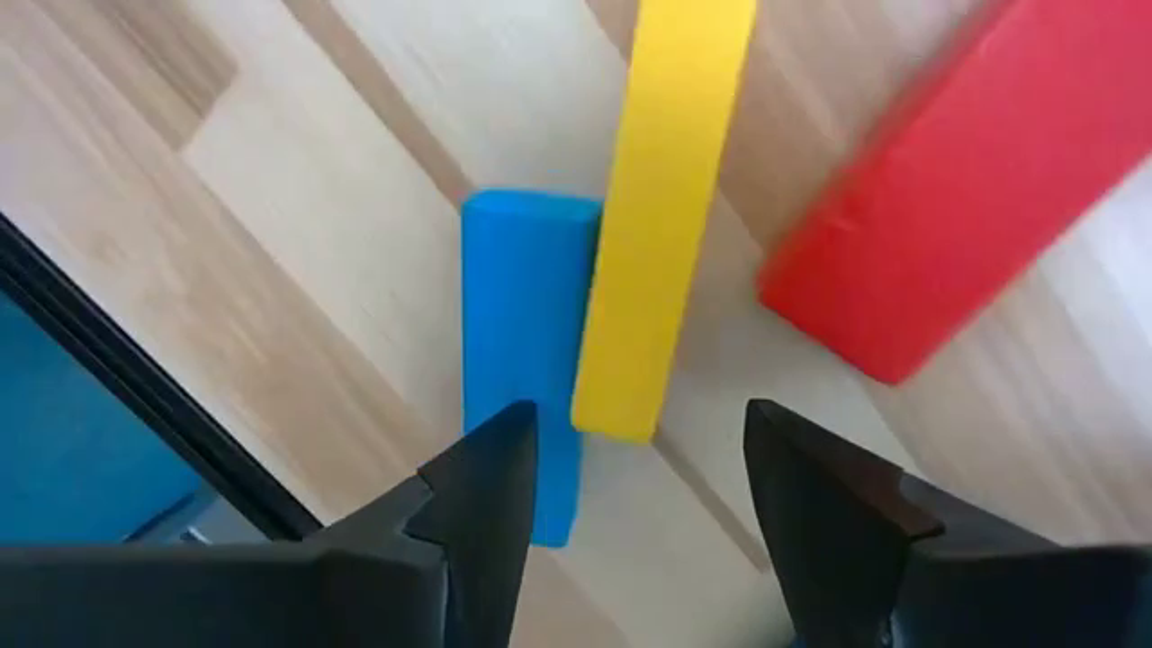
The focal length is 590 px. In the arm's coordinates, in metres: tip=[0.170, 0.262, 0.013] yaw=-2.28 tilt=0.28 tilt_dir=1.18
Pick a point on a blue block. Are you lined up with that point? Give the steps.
Blue block: at (522, 342)
Spot straight below the gripper: (653, 389)
Offset right in the picture ≈ -0.023 m
Offset up in the picture ≈ 0.013 m
Picture right, in the arm's axes = (cos(yaw), sin(yaw)) = (cos(-2.28), sin(-2.28)) = (-0.651, -0.759)
Picture up, in the arm's axes = (-sin(yaw), cos(yaw)) = (0.759, -0.651)
Move = offset right × picture right + offset up × picture up = -0.023 × (-0.651, -0.759) + 0.013 × (0.759, -0.651) = (0.025, 0.009) m
Target = tip + move = (0.170, 0.262) + (0.025, 0.009) = (0.195, 0.271) m
Distance to move = √(0.025² + 0.009²) = 0.027 m
Lined up (within 0.02 m)? 0.027 ≥ 0.02, so no
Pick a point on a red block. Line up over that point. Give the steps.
Red block: at (945, 215)
Spot straight below the gripper: (653, 389)
Offset right in the picture ≈ 0.044 m
Offset up in the picture ≈ 0.041 m
Picture right, in the arm's axes = (cos(yaw), sin(yaw)) = (cos(-2.28), sin(-2.28)) = (-0.651, -0.759)
Picture up, in the arm's axes = (-sin(yaw), cos(yaw)) = (0.759, -0.651)
Move = offset right × picture right + offset up × picture up = 0.044 × (-0.651, -0.759) + 0.041 × (0.759, -0.651) = (0.002, -0.060) m
Target = tip + move = (0.170, 0.262) + (0.002, -0.060) = (0.172, 0.202) m
Distance to move = √(0.002² + (-0.060)²) = 0.060 m
Already lined up (within 0.02 m)? 0.060 ≥ 0.02, so no
